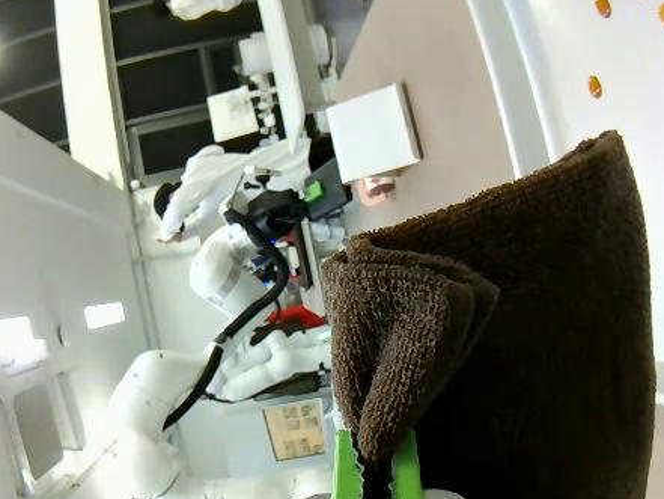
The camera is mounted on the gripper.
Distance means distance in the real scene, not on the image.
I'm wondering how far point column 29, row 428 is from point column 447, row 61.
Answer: Roughly 2964 mm.
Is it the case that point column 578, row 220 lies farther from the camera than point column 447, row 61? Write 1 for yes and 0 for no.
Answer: 0
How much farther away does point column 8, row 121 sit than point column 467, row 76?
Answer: Roughly 2712 mm.
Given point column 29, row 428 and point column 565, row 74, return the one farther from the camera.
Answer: Point column 29, row 428.
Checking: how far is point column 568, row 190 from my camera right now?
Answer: Roughly 125 mm.
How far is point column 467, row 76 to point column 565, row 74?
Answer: Roughly 166 mm.
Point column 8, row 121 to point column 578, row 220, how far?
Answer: Roughly 3909 mm.
